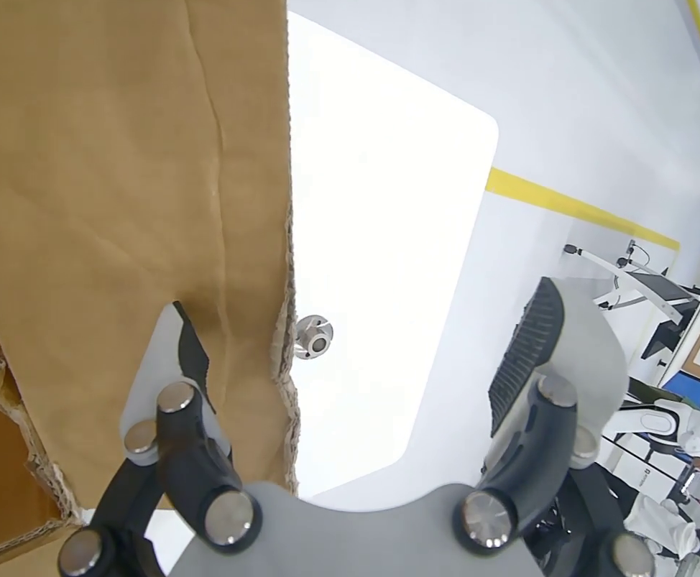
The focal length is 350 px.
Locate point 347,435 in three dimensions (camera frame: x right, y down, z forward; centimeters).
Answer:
(-0.5, 22.1, 53.5)

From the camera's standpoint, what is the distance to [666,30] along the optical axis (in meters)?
1.827

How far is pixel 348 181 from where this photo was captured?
37.3cm

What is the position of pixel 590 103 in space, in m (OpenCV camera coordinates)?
(1.241, -0.944, 1.622)

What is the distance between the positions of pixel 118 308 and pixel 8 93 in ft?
0.229

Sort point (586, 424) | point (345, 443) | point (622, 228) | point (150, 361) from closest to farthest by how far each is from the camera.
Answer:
point (586, 424)
point (150, 361)
point (345, 443)
point (622, 228)

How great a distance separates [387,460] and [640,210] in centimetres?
299.9

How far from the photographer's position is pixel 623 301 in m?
2.549

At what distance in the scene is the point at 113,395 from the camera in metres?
0.138

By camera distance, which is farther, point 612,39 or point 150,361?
point 612,39

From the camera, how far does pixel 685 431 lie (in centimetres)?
179.5

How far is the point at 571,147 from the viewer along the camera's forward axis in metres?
1.652

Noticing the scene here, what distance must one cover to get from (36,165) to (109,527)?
96mm

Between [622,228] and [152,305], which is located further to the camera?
[622,228]

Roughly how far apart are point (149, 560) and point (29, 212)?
0.326ft

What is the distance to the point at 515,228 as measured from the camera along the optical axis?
1.607 metres

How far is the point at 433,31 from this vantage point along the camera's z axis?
1.017 metres

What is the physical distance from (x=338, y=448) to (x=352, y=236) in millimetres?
325

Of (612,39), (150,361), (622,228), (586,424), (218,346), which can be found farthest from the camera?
(622,228)

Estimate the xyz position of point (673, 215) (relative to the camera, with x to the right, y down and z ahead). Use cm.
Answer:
(305.1, -65.8, 295.3)

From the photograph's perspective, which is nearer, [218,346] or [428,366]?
[218,346]

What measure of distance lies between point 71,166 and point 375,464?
2.032 ft

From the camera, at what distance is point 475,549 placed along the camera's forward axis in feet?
0.179
